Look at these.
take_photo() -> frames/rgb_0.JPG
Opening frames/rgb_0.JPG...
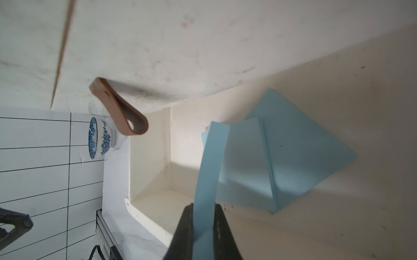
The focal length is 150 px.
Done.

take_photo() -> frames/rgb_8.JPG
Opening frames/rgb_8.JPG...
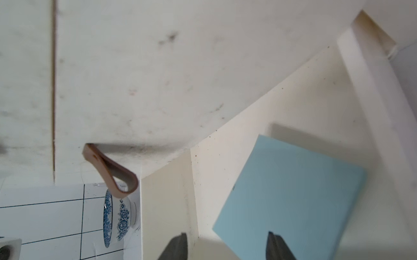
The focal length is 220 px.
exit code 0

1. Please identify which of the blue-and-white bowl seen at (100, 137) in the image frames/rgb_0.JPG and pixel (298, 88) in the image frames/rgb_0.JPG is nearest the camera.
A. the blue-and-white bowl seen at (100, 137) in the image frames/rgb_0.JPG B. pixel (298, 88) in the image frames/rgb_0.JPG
B.
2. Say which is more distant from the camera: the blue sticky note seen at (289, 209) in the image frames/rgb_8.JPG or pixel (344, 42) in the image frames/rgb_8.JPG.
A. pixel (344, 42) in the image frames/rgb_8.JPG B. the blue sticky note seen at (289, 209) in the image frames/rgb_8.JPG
B.
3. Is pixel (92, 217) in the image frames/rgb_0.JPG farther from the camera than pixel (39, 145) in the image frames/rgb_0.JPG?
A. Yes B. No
A.
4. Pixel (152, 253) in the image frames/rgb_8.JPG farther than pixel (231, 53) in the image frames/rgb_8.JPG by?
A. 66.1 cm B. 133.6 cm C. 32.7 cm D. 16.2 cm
D.
